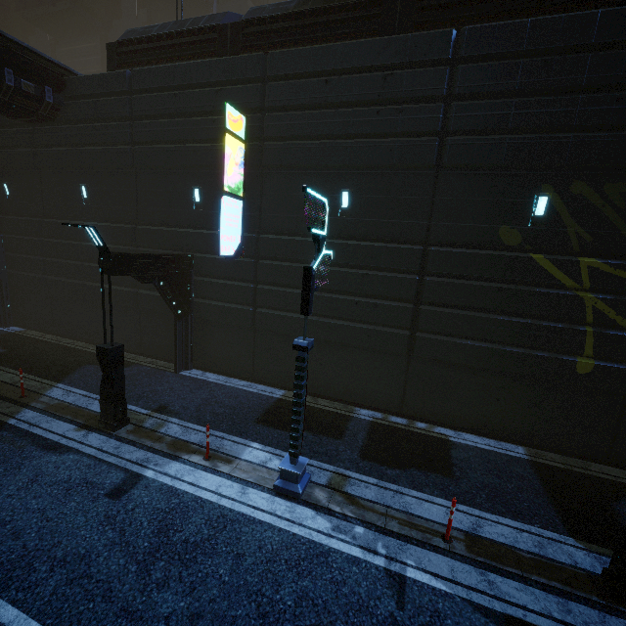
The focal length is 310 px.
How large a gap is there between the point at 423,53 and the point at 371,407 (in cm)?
1135

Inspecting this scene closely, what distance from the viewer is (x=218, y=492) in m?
7.07

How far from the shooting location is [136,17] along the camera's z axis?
28844 mm

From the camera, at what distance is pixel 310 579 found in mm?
5363

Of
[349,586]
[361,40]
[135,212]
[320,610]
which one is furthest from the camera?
[135,212]

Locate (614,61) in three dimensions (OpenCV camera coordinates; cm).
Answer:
(749, -625, 777)

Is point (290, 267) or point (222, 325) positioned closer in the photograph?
point (290, 267)

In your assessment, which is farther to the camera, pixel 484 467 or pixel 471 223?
pixel 471 223

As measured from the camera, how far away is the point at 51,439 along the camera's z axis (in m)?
8.36

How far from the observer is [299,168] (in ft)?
36.0

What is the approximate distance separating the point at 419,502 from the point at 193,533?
16.2ft

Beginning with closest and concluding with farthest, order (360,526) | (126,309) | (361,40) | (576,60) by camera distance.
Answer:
(360,526), (576,60), (361,40), (126,309)

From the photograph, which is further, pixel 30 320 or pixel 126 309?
pixel 30 320

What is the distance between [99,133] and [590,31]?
17.0 metres

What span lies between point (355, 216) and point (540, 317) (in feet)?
21.2

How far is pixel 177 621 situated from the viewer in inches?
182

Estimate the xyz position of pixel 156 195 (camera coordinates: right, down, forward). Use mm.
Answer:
(-6591, -4948, 13141)

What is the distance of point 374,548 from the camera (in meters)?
6.04

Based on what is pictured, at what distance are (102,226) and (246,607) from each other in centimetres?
1514

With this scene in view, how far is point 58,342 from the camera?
15.5m

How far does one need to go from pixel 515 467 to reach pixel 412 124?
10.4 m

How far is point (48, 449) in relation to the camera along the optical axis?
26.2 feet

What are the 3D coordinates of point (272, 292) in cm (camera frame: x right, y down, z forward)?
(-154, -76, 1186)
